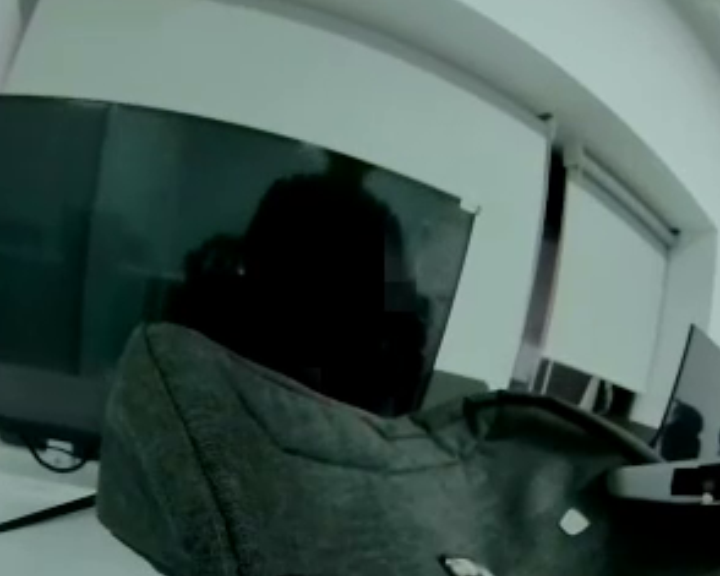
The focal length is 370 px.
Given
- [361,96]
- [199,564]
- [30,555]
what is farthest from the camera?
[361,96]

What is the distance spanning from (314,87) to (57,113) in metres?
0.574

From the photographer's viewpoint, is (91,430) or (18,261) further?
(91,430)

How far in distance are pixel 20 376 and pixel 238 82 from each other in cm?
67.6

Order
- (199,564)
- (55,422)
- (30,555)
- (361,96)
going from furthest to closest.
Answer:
1. (361,96)
2. (55,422)
3. (30,555)
4. (199,564)

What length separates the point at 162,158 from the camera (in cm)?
32.9

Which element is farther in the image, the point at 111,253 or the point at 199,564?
the point at 111,253

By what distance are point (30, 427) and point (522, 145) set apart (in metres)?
1.183

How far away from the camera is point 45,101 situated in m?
0.283

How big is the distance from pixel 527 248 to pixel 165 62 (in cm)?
91.5

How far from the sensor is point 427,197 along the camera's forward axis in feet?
1.433

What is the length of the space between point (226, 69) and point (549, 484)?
837mm

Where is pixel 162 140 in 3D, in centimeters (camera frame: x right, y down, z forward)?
(-17.8, -15.2, 32.9)

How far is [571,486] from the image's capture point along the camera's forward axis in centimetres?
26.8

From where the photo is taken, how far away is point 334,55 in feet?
2.631

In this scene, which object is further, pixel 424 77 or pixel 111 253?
pixel 424 77

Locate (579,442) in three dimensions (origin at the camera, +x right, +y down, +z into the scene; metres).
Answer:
(0.192, 0.117, 0.293)

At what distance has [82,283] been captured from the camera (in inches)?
11.73

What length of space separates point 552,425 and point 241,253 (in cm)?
32.3

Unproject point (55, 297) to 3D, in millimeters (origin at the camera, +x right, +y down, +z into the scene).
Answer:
(-291, -8, 287)

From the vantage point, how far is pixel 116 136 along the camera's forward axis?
312mm

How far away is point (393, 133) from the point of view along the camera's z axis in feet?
2.757

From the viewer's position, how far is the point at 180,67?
0.667 meters
